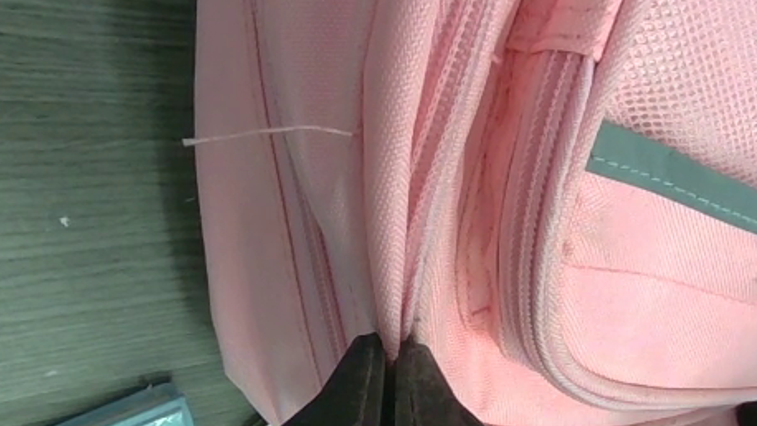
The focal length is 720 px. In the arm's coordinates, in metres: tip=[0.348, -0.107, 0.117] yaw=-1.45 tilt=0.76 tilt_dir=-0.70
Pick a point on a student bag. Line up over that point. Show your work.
Student bag: pixel (690, 111)
Where the gripper would land: (320, 303)
Gap right in the picture ≈ 0.070 m
Gap up in the picture ≈ 0.045 m
Picture right, in the arm's axes = (cos(yaw), sin(yaw)) = (cos(-1.45), sin(-1.45)) = (0.121, -0.993)
Picture up, in the arm's axes = (-sin(yaw), cos(yaw)) = (0.993, 0.121)
Move = gap right × picture right + gap up × picture up = 0.070 × (0.121, -0.993) + 0.045 × (0.993, 0.121) = (0.053, -0.064) m
New position = tip + move = (0.348, -0.107) + (0.053, -0.064) = (0.401, -0.171) m
Distance to move = √(0.053² + (-0.064)²) = 0.083 m
Already lined up (within 0.02 m)? 0.083 ≥ 0.02, so no
